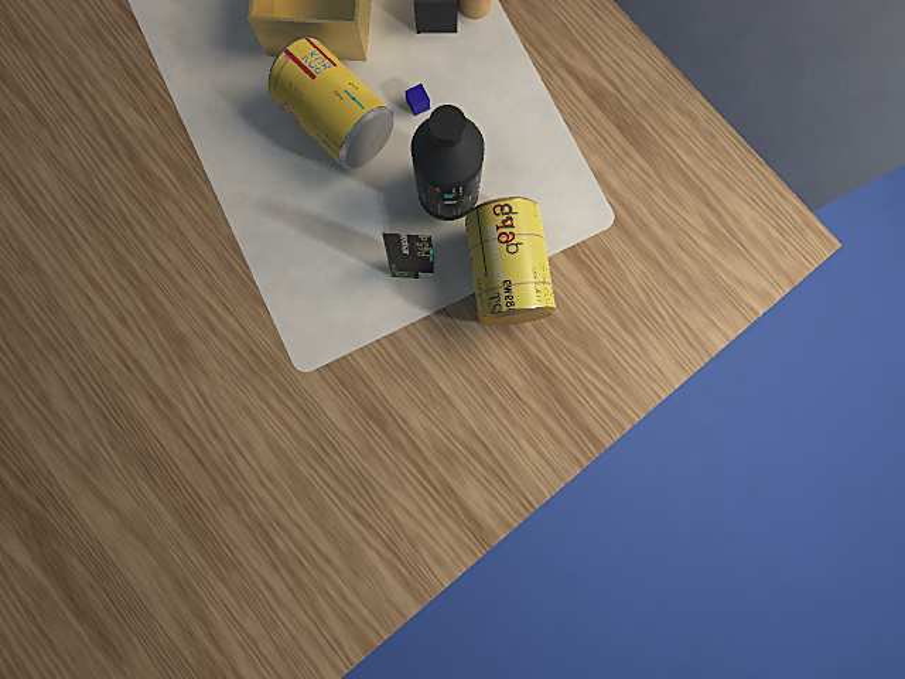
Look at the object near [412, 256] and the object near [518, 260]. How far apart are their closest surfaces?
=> Roughly 0.035 m
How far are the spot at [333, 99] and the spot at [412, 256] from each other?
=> Roughly 0.163 m
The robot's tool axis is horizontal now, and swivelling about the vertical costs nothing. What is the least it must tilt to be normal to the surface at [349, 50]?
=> Roughly 0°
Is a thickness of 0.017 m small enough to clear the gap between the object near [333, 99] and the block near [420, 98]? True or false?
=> True
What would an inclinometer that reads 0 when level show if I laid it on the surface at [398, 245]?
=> Roughly 78°
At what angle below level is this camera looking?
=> Roughly 83°
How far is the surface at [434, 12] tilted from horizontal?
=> Roughly 90°
